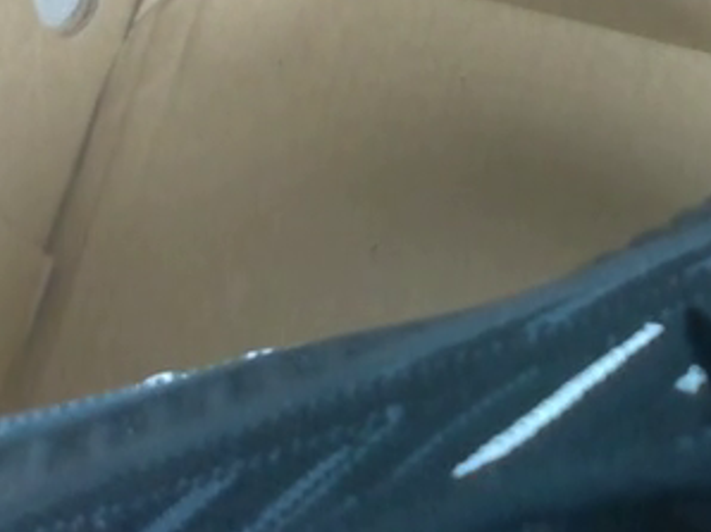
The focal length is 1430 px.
The range from the camera to the spot at pixel (521, 187) is 0.329 meters.
The distance from the camera to the spot at pixel (297, 146) comes out to 0.341 meters.
The direct distance between the spot at pixel (106, 144) and the spot at pixel (521, 187) works out to 0.098 meters.
The distance from the camera to the spot at pixel (106, 144) comes out to 0.349 meters.
The distance from the camera to the spot at pixel (220, 115) is 0.346 meters.
